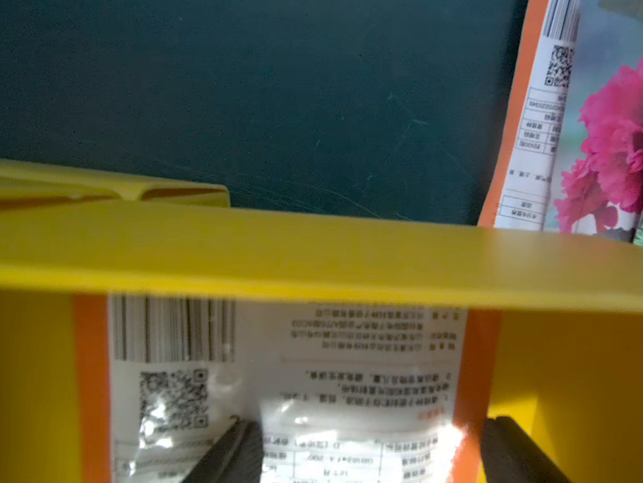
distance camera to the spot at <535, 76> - 5.9 inches.
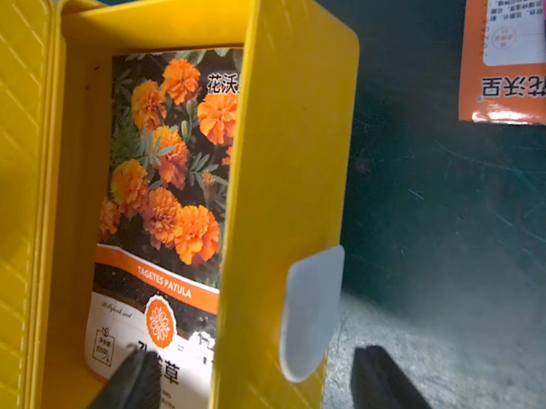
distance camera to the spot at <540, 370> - 7.4 inches.
